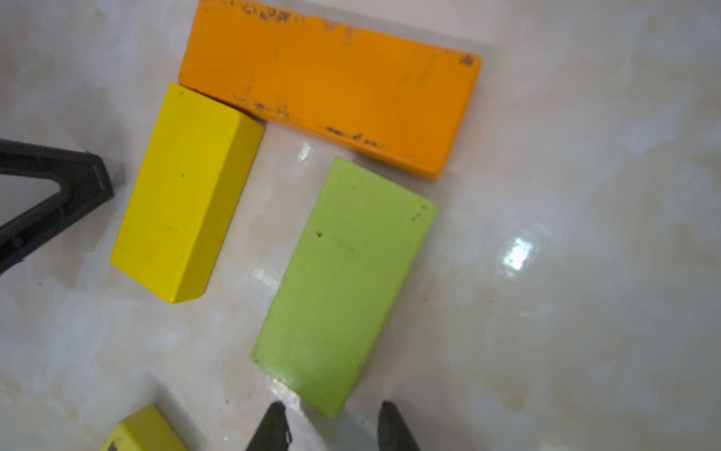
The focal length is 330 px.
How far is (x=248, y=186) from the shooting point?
0.111m

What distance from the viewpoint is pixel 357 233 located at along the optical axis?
0.086m

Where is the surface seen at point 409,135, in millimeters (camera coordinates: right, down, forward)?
(12, -21, 85)

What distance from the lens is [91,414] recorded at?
0.398 feet

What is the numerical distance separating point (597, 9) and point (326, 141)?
7.7 centimetres

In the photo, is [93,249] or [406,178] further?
[93,249]

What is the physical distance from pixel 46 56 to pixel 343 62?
0.143 meters

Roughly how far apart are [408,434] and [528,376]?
1.41 inches

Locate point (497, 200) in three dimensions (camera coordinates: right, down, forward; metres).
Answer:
(0.037, -0.006, 0.093)

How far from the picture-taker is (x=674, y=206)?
0.278 ft

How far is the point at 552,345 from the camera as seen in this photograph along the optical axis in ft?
0.289

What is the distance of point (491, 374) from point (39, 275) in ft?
0.594

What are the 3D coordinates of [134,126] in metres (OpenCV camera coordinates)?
(-0.089, -0.036, 0.124)

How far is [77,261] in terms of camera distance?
127 millimetres

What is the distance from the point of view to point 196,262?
0.102 metres

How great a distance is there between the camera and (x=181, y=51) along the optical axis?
0.121 m

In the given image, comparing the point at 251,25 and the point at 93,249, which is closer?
the point at 251,25

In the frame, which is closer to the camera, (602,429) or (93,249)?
(602,429)

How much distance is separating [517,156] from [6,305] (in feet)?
0.701

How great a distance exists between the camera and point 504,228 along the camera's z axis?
0.304 ft

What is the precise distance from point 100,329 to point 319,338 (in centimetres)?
10.0
